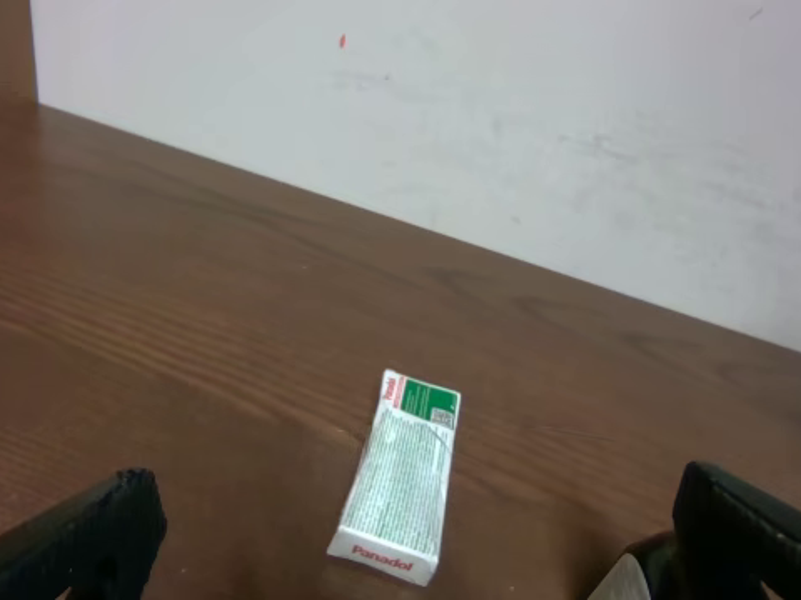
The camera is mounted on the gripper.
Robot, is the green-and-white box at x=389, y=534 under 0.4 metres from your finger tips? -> yes
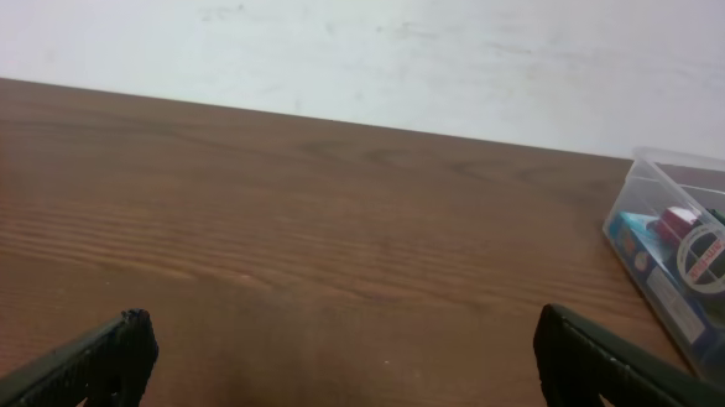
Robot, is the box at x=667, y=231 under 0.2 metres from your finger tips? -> no
